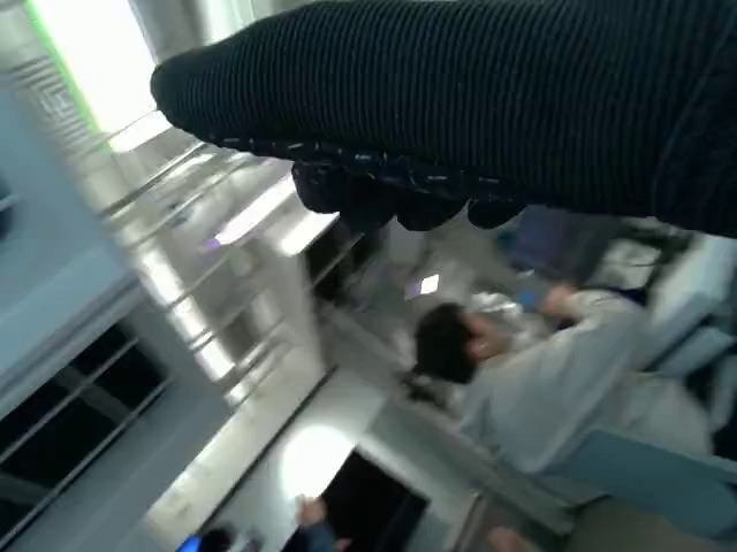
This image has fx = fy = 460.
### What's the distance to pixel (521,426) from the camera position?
about 1.095 m

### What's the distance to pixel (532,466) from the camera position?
about 1.102 m

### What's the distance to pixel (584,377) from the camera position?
about 1.022 m

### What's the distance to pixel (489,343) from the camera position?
about 1.205 m

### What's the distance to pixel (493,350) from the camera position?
about 1.198 m

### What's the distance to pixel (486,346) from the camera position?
about 1.202 m

